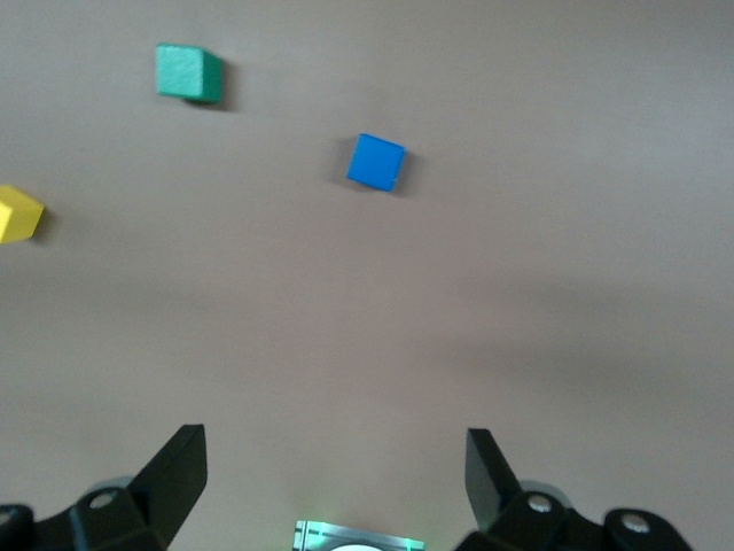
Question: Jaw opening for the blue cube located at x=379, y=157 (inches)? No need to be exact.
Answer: Best guess: 2 in.

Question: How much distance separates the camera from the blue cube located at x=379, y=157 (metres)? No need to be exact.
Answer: 0.47 m.

